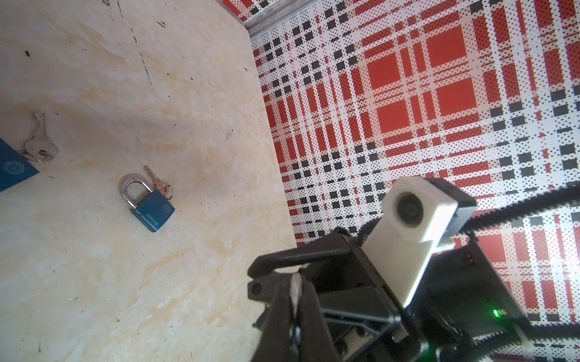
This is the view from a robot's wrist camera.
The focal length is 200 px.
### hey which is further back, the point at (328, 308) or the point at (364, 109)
The point at (364, 109)

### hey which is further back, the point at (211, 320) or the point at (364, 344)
The point at (211, 320)

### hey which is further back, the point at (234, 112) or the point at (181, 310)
The point at (234, 112)

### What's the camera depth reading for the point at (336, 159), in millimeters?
About 616mm

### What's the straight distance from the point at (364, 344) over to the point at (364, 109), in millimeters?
About 543mm

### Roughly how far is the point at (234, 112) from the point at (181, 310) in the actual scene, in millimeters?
About 356mm

